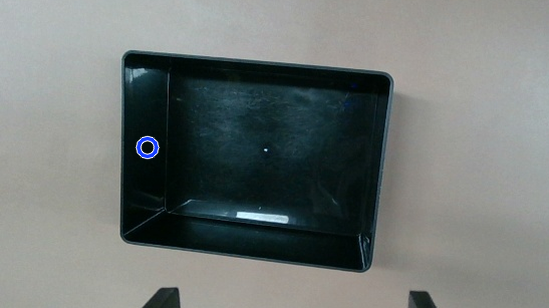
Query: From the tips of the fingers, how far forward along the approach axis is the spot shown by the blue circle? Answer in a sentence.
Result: Looking down the gripper's axis, the fingertips are behind the spot shown by the blue circle by 36.1cm.
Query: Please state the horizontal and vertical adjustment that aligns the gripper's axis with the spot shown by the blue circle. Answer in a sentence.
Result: For the TCP to aim directly at the spot shown by the blue circle, the required in-plane correction is 22.2cm left and 3.3cm up.
